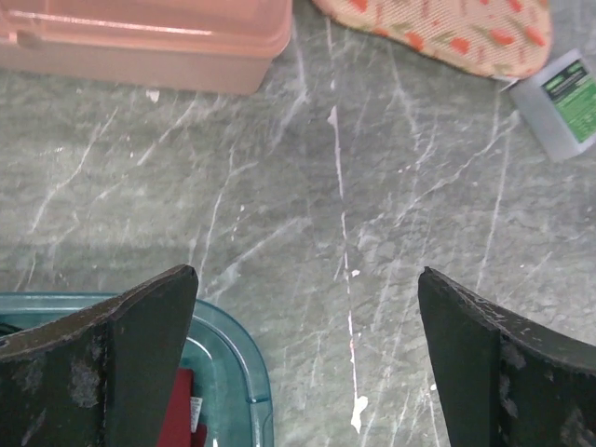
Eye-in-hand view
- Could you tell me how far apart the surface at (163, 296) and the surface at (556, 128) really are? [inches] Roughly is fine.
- 19 in.
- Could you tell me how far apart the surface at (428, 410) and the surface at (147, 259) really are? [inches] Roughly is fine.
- 12 in.
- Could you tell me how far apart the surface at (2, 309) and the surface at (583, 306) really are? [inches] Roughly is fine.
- 22 in.
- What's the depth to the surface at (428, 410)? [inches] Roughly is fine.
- 16 in.
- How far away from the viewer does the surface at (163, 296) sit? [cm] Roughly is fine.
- 12 cm.
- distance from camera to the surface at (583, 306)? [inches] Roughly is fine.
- 18 in.
